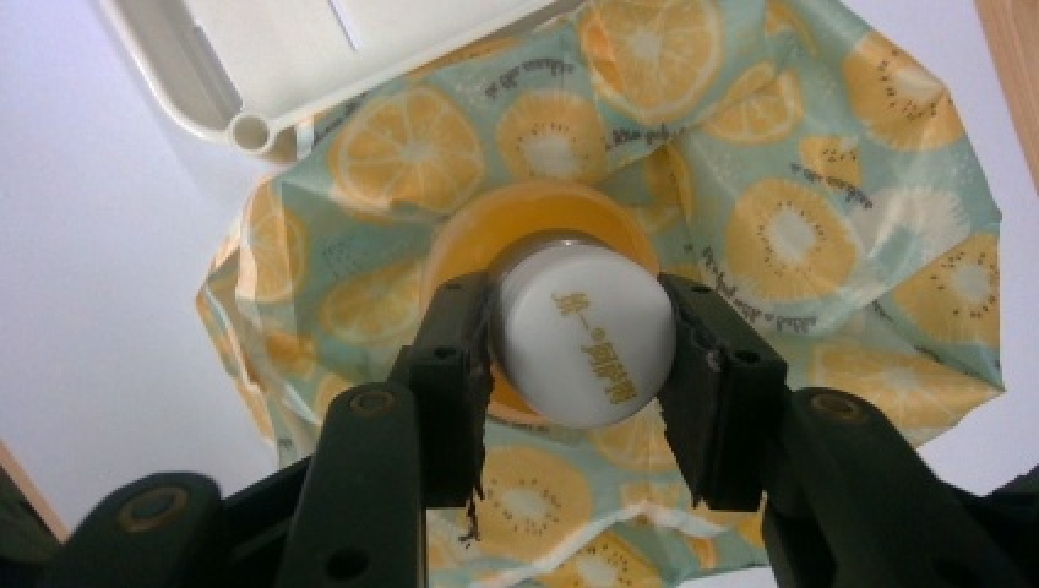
[request] In this image, is the white cap narrower than 20 mm?
[reply] no
[request] What's the 3D distance the white cap @ <581, 322> to the cloth @ <741, 113>, in millimeters?
[reply] That's roughly 159 mm.
[request] Camera-to-cloth range, in millimeters?
[reply] Somewhere near 206 mm.
[request] Estimate the camera's range to the white cap. Report lengths in millimeters.
[reply] Estimated at 88 mm.
